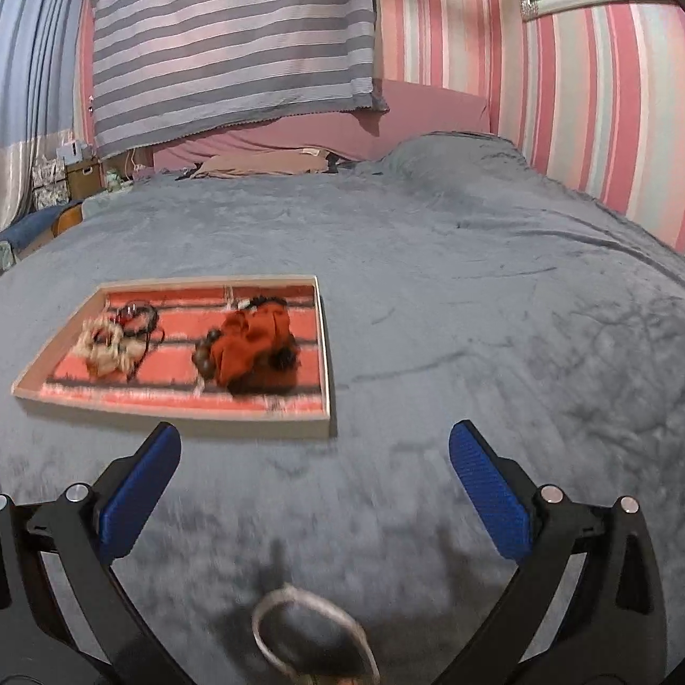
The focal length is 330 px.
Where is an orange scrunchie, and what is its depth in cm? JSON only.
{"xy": [257, 332], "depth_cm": 30.3}
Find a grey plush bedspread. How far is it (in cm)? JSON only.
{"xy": [486, 293], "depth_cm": 43.1}
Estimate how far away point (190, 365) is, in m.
0.336
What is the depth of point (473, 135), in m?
1.326
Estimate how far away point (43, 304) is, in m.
0.458
